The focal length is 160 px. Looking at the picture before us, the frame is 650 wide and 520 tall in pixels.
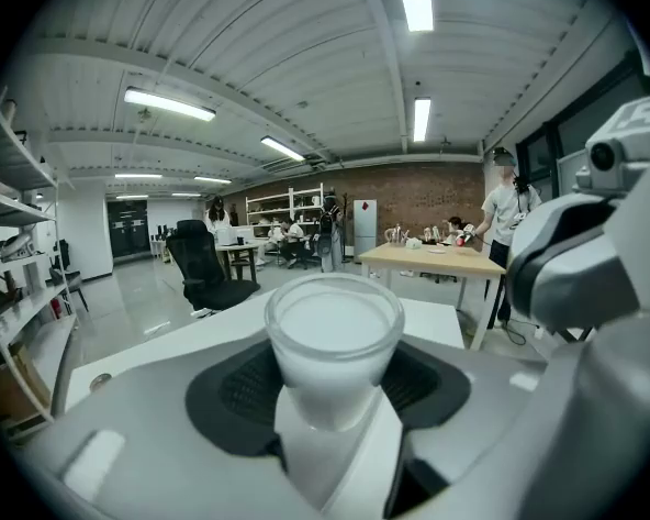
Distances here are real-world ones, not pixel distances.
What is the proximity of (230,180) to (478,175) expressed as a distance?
6222 millimetres

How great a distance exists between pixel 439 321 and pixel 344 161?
4.18m

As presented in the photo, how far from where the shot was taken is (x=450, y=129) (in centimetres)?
187.9

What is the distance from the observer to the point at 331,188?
153.21 inches

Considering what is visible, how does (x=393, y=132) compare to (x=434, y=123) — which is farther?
(x=393, y=132)

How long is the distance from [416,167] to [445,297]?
2.79m

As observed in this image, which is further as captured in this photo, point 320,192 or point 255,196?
point 255,196

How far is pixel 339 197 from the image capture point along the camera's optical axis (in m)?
3.85

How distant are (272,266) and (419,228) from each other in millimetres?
3270

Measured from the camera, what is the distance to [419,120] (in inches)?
59.43

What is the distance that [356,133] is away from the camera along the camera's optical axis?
99.62 inches

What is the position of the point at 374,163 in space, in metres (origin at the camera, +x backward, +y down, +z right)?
(-3.120, -2.061, 1.050)

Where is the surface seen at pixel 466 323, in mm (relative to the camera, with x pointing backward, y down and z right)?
(-1239, 627, 1350)

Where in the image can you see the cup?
[334,343]

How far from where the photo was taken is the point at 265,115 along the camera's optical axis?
175.2 cm

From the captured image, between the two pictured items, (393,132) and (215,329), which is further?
(393,132)

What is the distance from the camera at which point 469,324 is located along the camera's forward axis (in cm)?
121.6

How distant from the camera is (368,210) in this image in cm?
316.3
